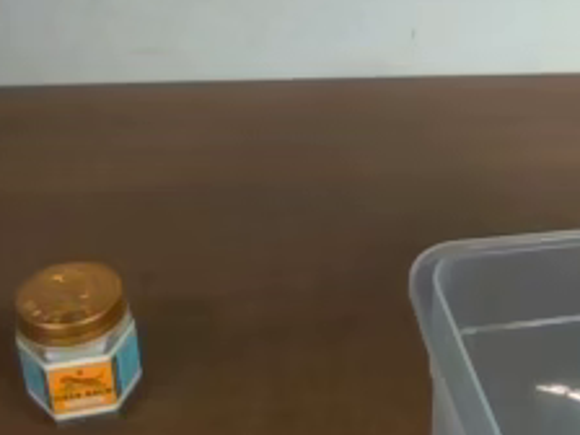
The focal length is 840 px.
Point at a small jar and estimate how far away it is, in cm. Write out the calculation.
Location: (76, 340)
Edges: (64, 266), (89, 416)
Apparent size = √((89 - 64)² + (416 - 266)²) = 152 px
True size ≈ 5.8 cm
Depth = focal length · true size / apparent size = 840 · 5.8 / 152 = 32.1 cm
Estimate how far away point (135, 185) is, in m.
0.48
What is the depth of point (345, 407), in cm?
33.8
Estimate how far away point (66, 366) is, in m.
0.31
